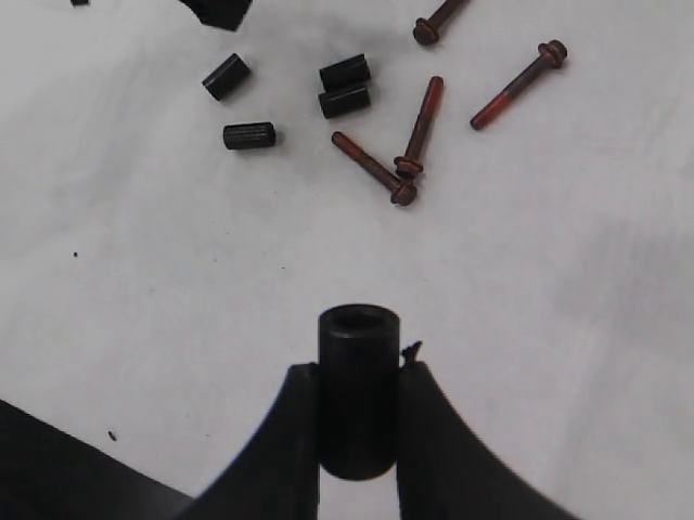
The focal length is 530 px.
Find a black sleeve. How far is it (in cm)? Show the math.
Location: (359, 412)
Edges: (358, 304), (358, 480)
Apparent size = 480 - 304 = 176 px
True size ≈ 3.5 cm
Depth = focal length × true size / apparent size = 530 × 3.5 / 176 = 10.5 cm
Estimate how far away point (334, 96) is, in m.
0.37
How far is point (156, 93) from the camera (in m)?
0.42
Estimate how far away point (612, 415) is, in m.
0.32
